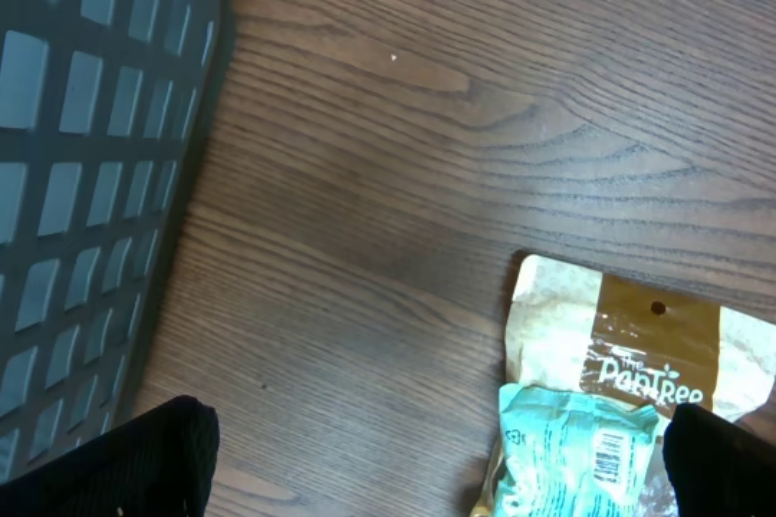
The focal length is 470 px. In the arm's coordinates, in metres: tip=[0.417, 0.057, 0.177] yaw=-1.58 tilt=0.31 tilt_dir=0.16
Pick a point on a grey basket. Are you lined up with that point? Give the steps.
Grey basket: pixel (95, 84)
Going straight down, the gripper lands at: (449, 270)
Offset right in the image: about -0.116 m
Offset up in the image: about 0.080 m
Image right, in the arm's axes = (cos(yaw), sin(yaw)) = (cos(-1.58), sin(-1.58)) = (-0.009, -1.000)
Image up, in the arm's axes = (-sin(yaw), cos(yaw)) = (1.000, -0.009)
Move = offset right * image right + offset up * image up = -0.116 * (-0.009, -1.000) + 0.080 * (1.000, -0.009) = (0.081, 0.115) m
Target = tip + move = (0.417, 0.057) + (0.081, 0.115) = (0.498, 0.172) m
Distance to move = sqrt(0.081^2 + 0.115^2) = 0.141 m
Lined up (within 0.02 m)? 0.141 >= 0.02, so no
